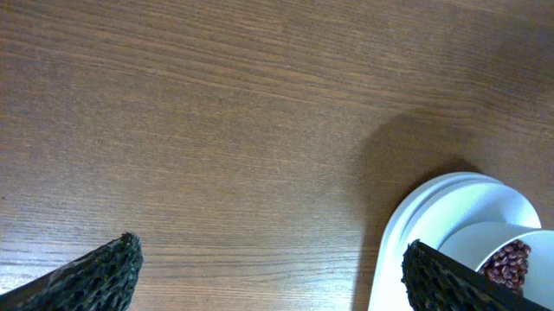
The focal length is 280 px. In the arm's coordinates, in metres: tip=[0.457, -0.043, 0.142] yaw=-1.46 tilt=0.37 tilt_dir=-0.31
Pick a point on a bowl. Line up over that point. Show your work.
Bowl: pixel (485, 242)
Where the gripper would land: (248, 174)
Offset right in the picture ≈ 0.166 m
Offset up in the picture ≈ -0.040 m
Picture right, in the arm's axes = (cos(yaw), sin(yaw)) = (cos(-1.46), sin(-1.46)) = (0.111, -0.994)
Picture up, in the arm's axes = (-sin(yaw), cos(yaw)) = (0.994, 0.111)
Move = offset right * picture right + offset up * picture up = 0.166 * (0.111, -0.994) + (-0.040) * (0.994, 0.111) = (-0.021, -0.169) m
Target = tip + move = (0.457, -0.043) + (-0.021, -0.169) = (0.436, -0.212) m
Distance to move = sqrt((-0.021)^2 + (-0.169)^2) = 0.170 m
Lined up already (within 0.02 m)? 0.170 >= 0.02, so no
